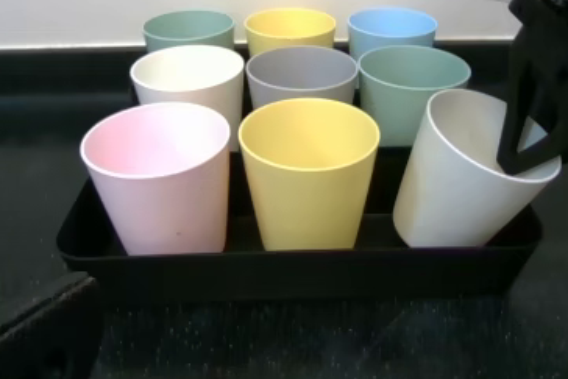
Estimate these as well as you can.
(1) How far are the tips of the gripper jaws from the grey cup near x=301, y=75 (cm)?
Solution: About 30.7 cm from the grey cup near x=301, y=75.
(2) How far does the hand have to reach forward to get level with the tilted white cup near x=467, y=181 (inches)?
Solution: 6.3 in forward.
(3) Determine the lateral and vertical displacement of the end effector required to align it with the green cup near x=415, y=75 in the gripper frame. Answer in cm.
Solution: To line the gripper up with the green cup near x=415, y=75 in its own frame, it should move 5.8 cm to the right and 4.5 cm down.
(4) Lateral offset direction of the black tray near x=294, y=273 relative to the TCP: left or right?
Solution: Confirmed: left.
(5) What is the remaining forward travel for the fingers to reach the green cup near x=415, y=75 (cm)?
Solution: Estimated 31.8 cm.
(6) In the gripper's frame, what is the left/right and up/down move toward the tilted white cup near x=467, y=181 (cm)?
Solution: The gripper should go 6.7 cm to the right and 5.1 cm down.
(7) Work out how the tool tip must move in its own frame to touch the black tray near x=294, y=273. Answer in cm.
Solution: Using the gripper's own axes, the move from the fingertips to the black tray near x=294, y=273 is 2.2 cm to the left, 10.7 cm down and 15.0 cm forward.
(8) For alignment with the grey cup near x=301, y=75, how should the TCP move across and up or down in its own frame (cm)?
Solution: To line the gripper up with the grey cup near x=301, y=75 in its own frame, it should move 3.0 cm to the left and 4.2 cm down.
